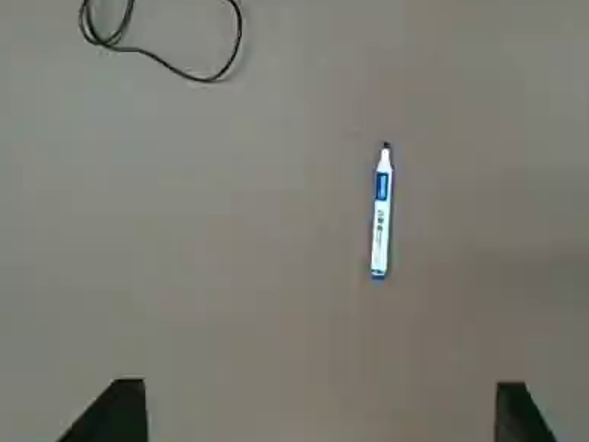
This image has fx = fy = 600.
Query: Tell me how far into the scene the surface at x=364, y=399 sits, measured from the camera.
Result: Approx. 62.3 centimeters.
Query: What's the length of the vector from the surface at x=475, y=331 to the surface at x=530, y=279?
Result: Approx. 7.7 centimeters.
Query: Please tell me the depth of the surface at x=580, y=412 as seen from the camera.
Result: Approx. 59.1 centimeters.
Query: what depth is the surface at x=475, y=331 at
Result: Approx. 59.7 centimeters.
Query: What's the z-distance of the surface at x=530, y=279 from the camera?
Result: Approx. 58.2 centimeters.
Query: Depth reading at the surface at x=216, y=404?
Result: Approx. 64.6 centimeters.
Query: Kindly provide the distance between the surface at x=410, y=253 and the surface at x=406, y=61.
Result: Approx. 19.1 centimeters.
